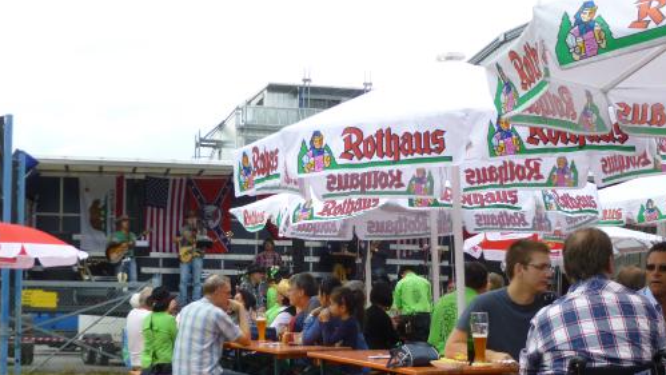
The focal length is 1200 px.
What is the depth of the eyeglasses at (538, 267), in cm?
565.0
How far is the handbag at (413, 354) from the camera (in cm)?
560.0
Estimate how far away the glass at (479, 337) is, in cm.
572.0
